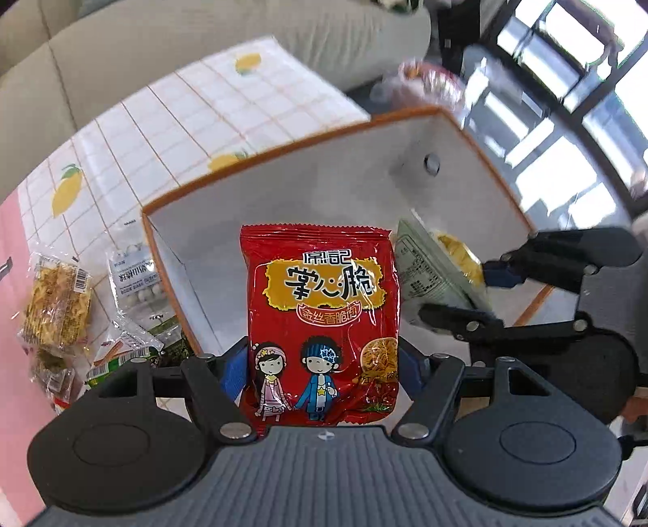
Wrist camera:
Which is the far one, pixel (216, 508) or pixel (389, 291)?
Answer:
pixel (389, 291)
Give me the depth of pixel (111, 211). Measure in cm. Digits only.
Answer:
28.0
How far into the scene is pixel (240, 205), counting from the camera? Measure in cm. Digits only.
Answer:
24.4
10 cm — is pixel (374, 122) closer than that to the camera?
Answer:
No.
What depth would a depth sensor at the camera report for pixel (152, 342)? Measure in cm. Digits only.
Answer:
24.9
